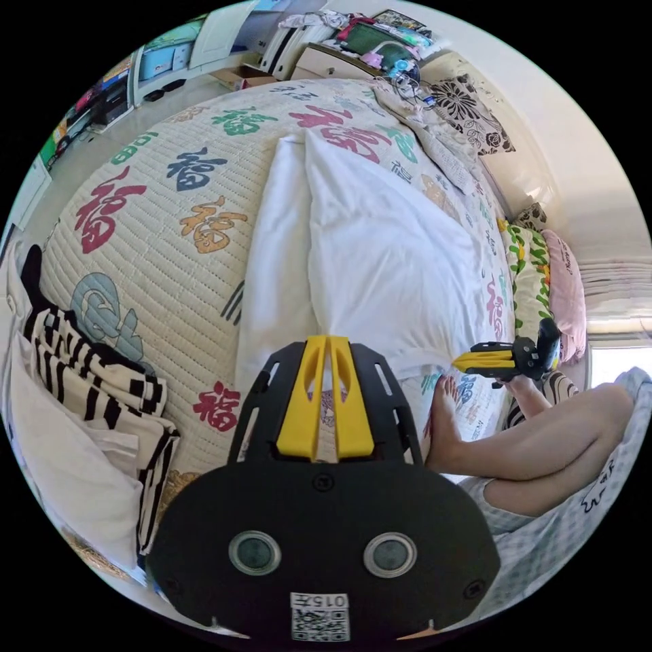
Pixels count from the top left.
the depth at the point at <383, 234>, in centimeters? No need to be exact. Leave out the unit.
27
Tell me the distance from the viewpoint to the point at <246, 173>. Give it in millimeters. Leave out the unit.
182
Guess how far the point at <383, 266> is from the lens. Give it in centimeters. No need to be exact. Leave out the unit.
26
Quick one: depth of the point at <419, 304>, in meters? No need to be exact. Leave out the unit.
0.29
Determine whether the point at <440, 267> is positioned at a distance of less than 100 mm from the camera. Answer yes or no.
no
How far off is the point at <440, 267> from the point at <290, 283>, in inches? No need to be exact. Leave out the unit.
12
